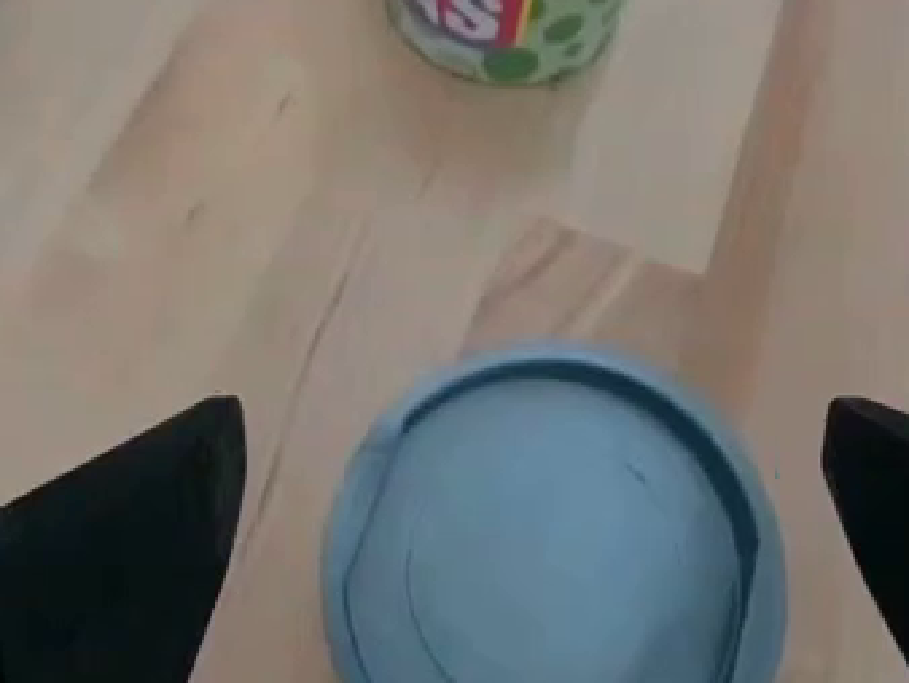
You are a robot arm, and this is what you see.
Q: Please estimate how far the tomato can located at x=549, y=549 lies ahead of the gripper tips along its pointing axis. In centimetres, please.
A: 1.2 centimetres
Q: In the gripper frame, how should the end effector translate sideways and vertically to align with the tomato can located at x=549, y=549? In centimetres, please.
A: right 0.2 centimetres and down 2.8 centimetres
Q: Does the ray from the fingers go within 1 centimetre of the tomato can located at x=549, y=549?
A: no
